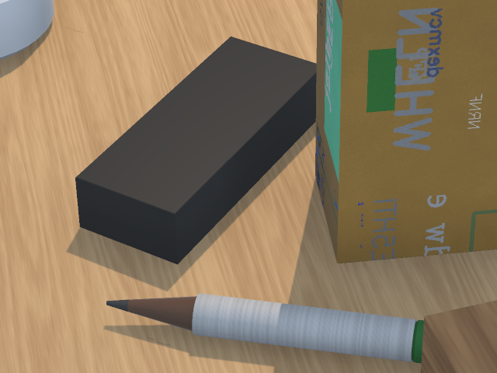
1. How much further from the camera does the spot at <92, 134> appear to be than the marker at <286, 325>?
11.5 centimeters
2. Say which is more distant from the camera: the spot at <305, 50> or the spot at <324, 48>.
The spot at <305, 50>
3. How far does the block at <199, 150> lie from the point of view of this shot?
69.7 centimeters
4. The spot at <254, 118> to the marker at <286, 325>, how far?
11.1 centimeters
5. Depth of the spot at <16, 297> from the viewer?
66.7 centimeters
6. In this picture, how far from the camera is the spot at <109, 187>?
67.9 centimeters
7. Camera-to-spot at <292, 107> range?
72.8 centimeters
